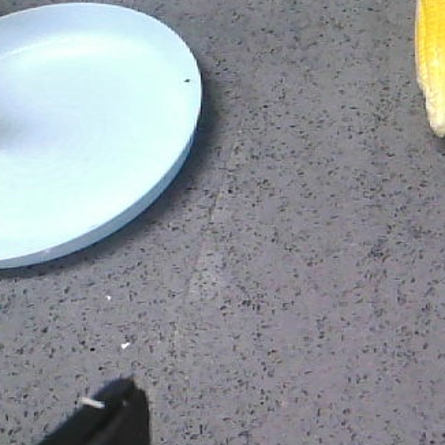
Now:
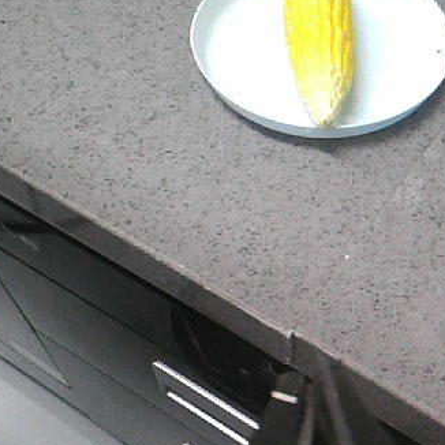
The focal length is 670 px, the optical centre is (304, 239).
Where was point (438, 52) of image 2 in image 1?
[187, 81]
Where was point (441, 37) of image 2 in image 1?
[185, 61]
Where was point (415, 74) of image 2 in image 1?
[169, 119]
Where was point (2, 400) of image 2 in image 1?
out of view
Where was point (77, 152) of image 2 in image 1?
out of view
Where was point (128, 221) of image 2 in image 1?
out of view
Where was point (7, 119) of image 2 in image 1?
out of view
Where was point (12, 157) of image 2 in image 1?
out of view
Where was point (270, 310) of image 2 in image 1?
out of view
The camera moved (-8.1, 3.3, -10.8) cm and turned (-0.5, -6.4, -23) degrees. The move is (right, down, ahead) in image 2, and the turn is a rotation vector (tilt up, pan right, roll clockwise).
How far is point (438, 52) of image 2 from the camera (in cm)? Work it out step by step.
Match in image 1: (187, 81)
Lens distortion: small
With the camera's turn undone = (187, 81) rotated by (0.5, 6.4, 23) degrees = (332, 58)
Disparity in x = 332 - 438 = -106 px
Pixels from centre = 332 - 304 = 28 px
Depth = (focal length * move right - pixels from centre * move ahead) / disparity = (670 * (-8.1) - 28 * (-10.8)) / (-106) = (-5427 - (-302.4)) / (-106) = -5124.6 / (-106) = 48.3 cm
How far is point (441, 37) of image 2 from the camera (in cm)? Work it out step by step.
Match in image 1: (185, 61)
Lens distortion: small
With the camera's turn undone = (185, 61) rotated by (0.5, 6.4, 23) degrees = (338, 39)
Disparity in x = 338 - 441 = -103 px
Pixels from centre = 338 - 304 = 34 px
Depth = (focal length * move right - pixels from centre * move ahead) / disparity = (670 * (-8.1) - 34 * (-10.8)) / (-103) = (-5427 - (-367.2)) / (-103) = -5059.8 / (-103) = 49.1 cm
